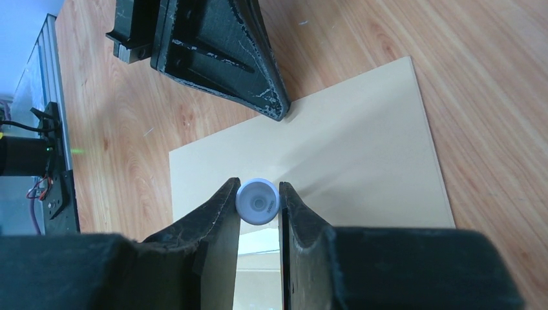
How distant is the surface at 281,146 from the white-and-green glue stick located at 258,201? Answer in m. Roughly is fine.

0.08 meters

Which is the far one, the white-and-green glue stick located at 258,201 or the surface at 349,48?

the surface at 349,48

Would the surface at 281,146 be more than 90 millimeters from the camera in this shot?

yes

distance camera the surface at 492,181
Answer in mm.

123 millimeters

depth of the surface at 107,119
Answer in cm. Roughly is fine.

36 centimeters

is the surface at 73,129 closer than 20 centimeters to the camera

no

